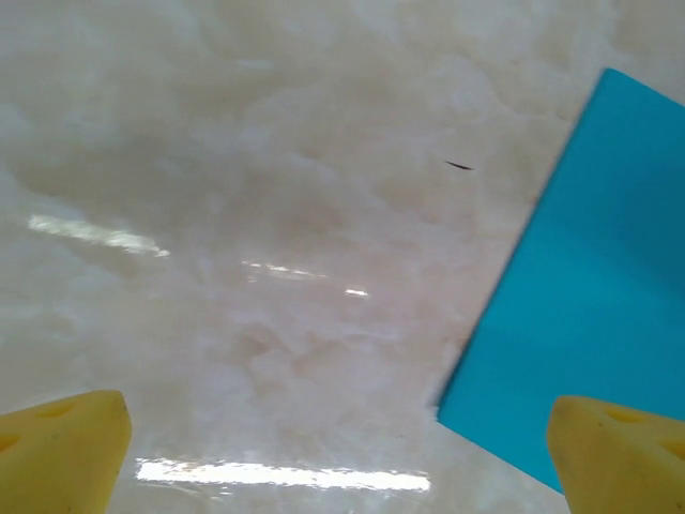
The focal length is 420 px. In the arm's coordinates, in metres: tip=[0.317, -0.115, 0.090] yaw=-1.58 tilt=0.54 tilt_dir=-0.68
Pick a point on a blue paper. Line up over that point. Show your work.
Blue paper: at (583, 316)
Where the gripper would land: (269, 339)
Gap right in the picture ≈ 0.159 m
Gap up in the picture ≈ 0.002 m
Picture right, in the arm's axes = (cos(yaw), sin(yaw)) = (cos(-1.58), sin(-1.58)) = (-0.009, -1.000)
Picture up, in the arm's axes = (-sin(yaw), cos(yaw)) = (1.000, -0.009)
Move = gap right × picture right + gap up × picture up = 0.159 × (-0.009, -1.000) + 0.002 × (1.000, -0.009) = (0.001, -0.159) m
Goal = tip + move = (0.317, -0.115) + (0.001, -0.159) = (0.318, -0.274) m
Length of the move = √(0.001² + (-0.159)²) = 0.159 m
Lined up to begin with (within 0.02 m)? 0.159 ≥ 0.02, so no
